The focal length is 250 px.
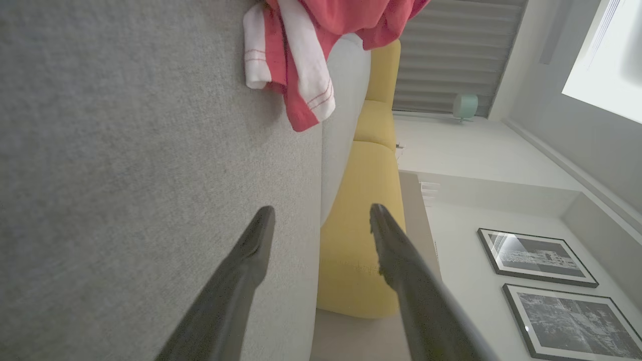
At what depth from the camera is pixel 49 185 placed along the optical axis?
71 mm

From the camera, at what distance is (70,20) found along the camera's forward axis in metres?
0.067

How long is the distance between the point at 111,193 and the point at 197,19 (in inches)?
3.30

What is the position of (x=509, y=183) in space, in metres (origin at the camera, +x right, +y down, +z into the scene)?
(1.506, -0.064, 1.924)

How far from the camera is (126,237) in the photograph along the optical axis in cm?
9.7

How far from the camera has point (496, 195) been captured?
1.993m

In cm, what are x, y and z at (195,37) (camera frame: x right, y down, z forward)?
(-5.7, -7.0, 10.9)

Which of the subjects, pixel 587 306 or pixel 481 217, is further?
pixel 481 217

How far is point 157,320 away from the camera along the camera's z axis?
119 mm

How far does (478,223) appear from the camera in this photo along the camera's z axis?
75.10 inches

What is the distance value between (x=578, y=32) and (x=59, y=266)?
3901 mm

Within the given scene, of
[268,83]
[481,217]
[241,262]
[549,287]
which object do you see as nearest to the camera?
[241,262]

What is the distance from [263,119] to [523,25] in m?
4.093

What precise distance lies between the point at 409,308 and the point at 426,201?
217.9 cm

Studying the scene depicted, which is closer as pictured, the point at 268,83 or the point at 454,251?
the point at 268,83

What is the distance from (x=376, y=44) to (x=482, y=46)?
12.639ft

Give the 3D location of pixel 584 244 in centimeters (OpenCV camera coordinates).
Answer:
(197.1, 40.3, 173.3)

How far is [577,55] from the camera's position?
2318mm

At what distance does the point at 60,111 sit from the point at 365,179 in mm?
1239

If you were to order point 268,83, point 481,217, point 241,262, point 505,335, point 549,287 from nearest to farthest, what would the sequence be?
1. point 241,262
2. point 268,83
3. point 505,335
4. point 549,287
5. point 481,217

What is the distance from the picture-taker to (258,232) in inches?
3.46

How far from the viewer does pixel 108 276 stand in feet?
0.305

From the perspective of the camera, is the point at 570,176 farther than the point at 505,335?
Yes
